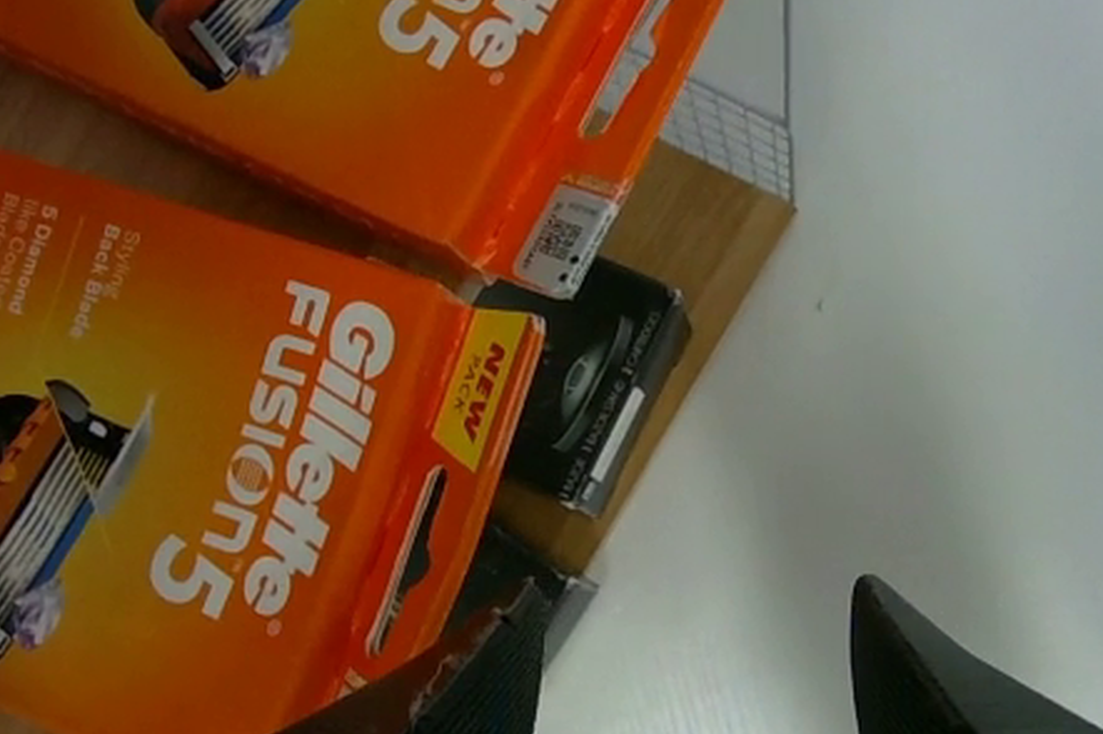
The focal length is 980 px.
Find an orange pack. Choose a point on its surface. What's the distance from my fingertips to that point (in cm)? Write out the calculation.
Where the fingertips would meet: at (687, 601), depth: about 14.9 cm
Orange pack: at (198, 448), depth: about 18.1 cm
Ahead = object depth - fingertip depth = 18.1 - 14.9 = 3.2 cm
Right of the fingertips: about -9.2 cm
Down from the fingertips: about -2.4 cm
Straight-line distance = sqrt(ahead^2 + right^2 + down^2) = sqrt(3.2^2 + (-9.2)^2 + (-2.4)^2) = 10.0 cm
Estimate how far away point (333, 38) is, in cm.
18.7
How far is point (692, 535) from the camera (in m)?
0.447
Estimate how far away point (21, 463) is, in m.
0.185
